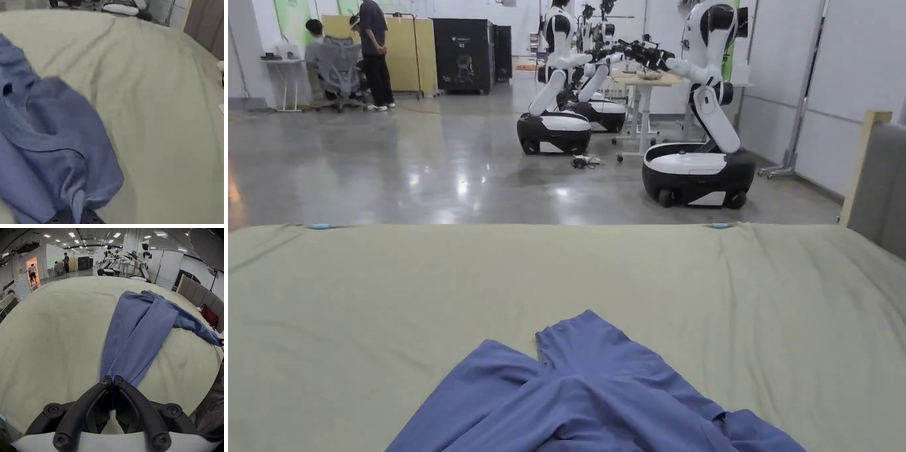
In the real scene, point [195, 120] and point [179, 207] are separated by 17.9cm, point to point.
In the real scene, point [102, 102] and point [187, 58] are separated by 44.5cm, point to point.
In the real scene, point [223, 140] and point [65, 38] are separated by 47.2cm, point to point.
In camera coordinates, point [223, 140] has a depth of 28.9cm.
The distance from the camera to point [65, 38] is 45.7cm.
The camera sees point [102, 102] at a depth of 27.2cm.
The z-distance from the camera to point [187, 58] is 56.0cm.
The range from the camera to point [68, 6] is 303.4cm.
